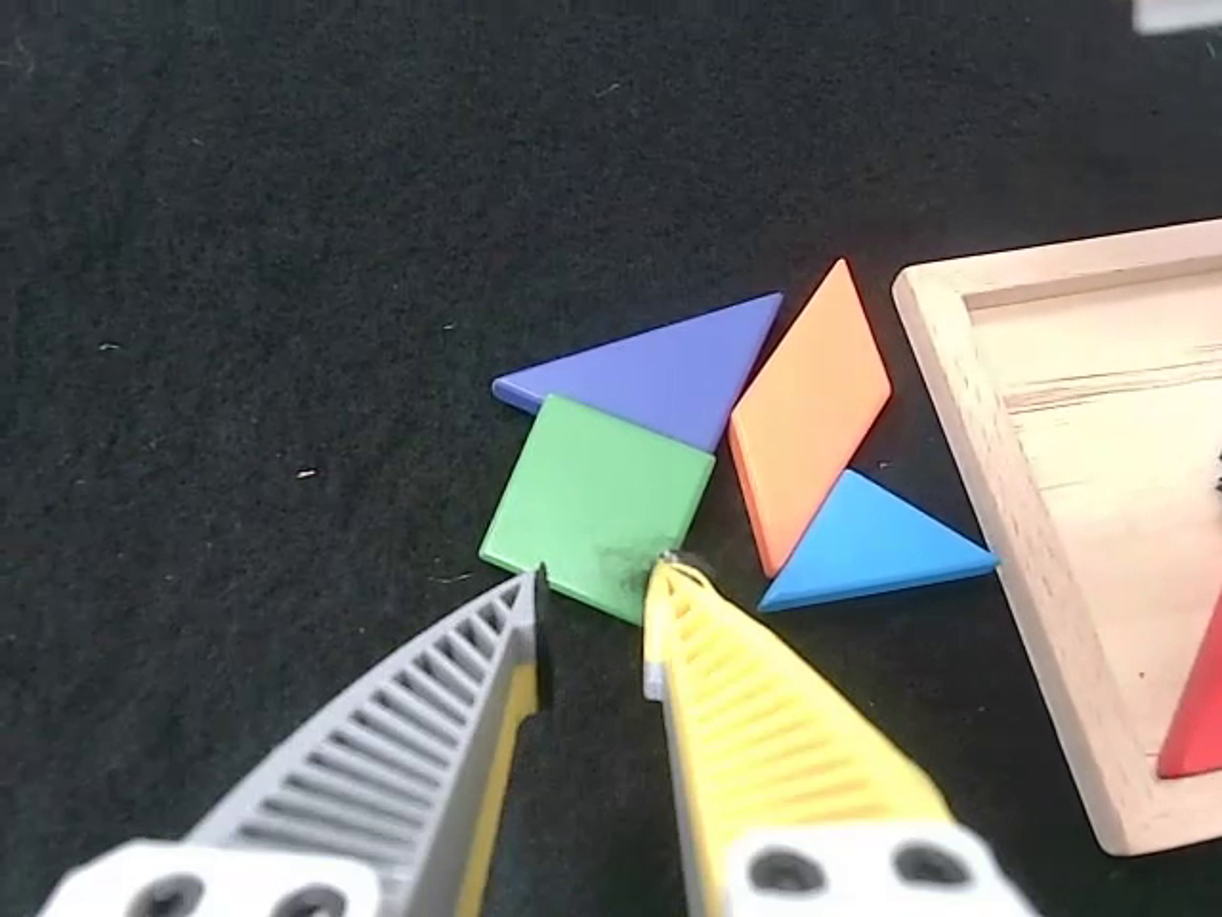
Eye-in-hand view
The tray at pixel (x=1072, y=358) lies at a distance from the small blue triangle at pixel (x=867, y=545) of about 6.7 centimeters.
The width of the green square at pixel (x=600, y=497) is 3.3 centimeters.
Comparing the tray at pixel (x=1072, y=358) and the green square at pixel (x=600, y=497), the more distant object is the tray.
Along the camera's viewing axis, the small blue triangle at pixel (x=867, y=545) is 16.3 centimeters out.
